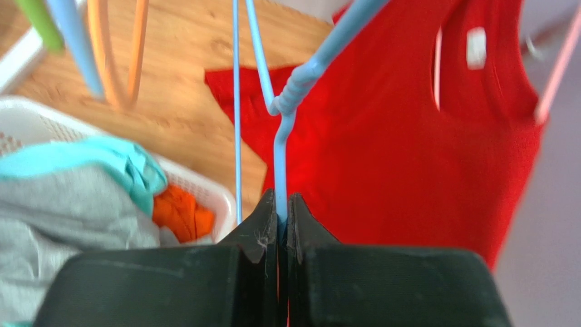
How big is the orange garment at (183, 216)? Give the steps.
True size: about 9.3 cm
Edge pixels: (156, 196), (207, 234)
Apparent size = sqrt((207 - 156)^2 + (234 - 196)^2) = 64 px
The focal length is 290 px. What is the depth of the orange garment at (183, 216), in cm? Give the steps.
Distance = focal length * true size / apparent size = 290 * 9.3 / 64 = 42.1 cm
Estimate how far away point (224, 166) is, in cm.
52.9
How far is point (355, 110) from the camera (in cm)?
43.8
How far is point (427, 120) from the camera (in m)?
0.267
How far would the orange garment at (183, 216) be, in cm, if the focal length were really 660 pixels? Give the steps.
Distance = focal length * true size / apparent size = 660 * 9.3 / 64 = 95.9 cm
